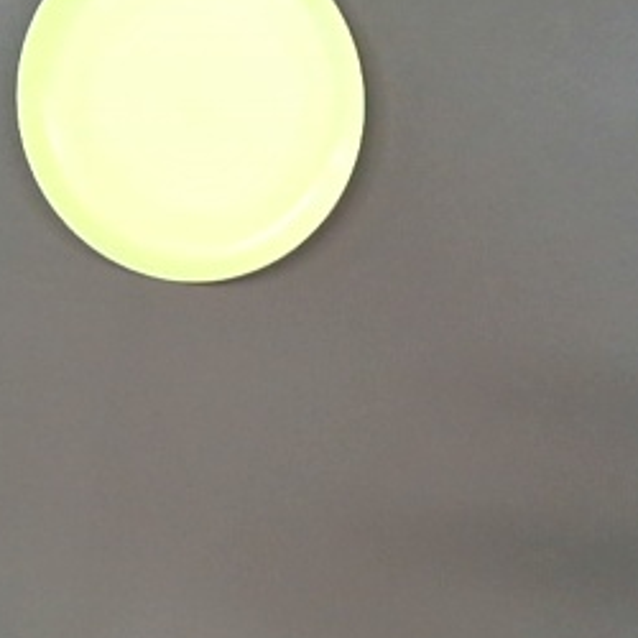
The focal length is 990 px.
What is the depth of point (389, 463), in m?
0.604
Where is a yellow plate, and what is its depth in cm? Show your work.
Position in the image: (190, 98)
Edges: (16, 100), (363, 100)
Size in pixels = 363 - 16 = 347 px
True size ~ 18.7 cm
Depth = focal length * true size / size in pixels = 990 * 18.7 / 347 = 53.4 cm
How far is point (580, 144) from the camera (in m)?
0.540
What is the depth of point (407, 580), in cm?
63.0
